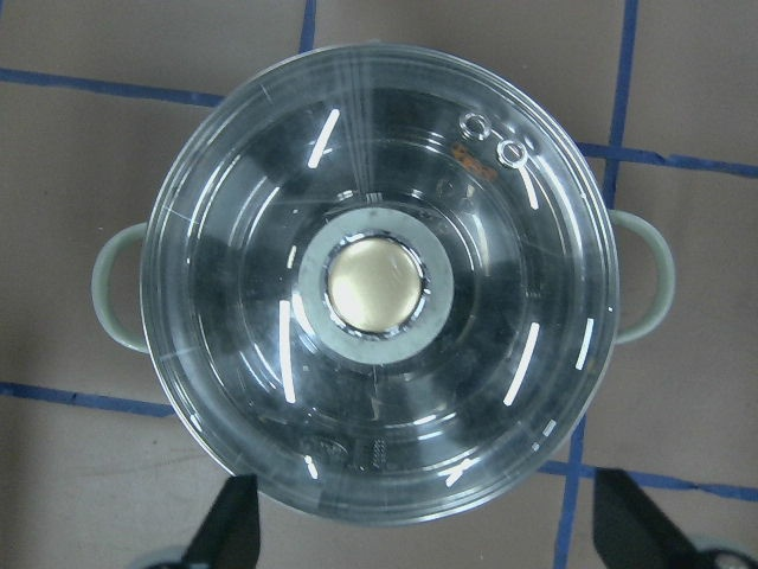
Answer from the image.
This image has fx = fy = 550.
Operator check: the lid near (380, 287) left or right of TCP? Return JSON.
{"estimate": "left"}
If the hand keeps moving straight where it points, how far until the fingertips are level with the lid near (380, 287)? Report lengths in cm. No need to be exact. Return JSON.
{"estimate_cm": 7}
